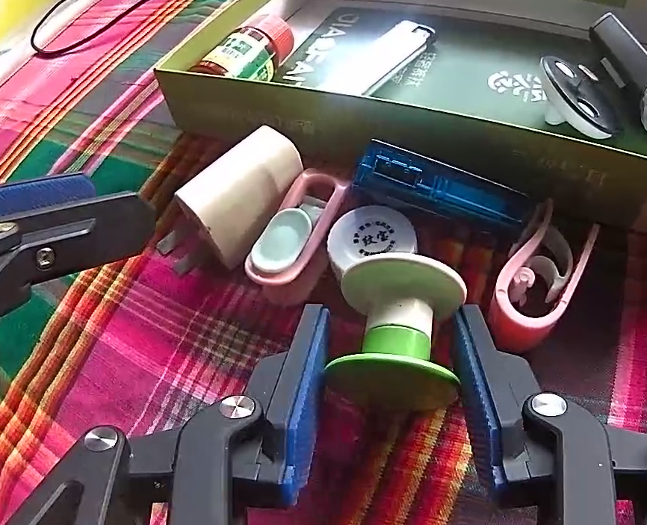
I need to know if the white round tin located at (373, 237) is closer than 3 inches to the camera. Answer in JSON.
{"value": false}
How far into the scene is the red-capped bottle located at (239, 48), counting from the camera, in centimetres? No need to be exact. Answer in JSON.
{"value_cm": 18}
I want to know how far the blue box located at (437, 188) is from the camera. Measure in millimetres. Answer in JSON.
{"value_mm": 130}
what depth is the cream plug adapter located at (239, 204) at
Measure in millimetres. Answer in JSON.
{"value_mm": 141}
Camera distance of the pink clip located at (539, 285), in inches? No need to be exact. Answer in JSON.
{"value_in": 5}
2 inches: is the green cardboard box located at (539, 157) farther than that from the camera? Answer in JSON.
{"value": true}
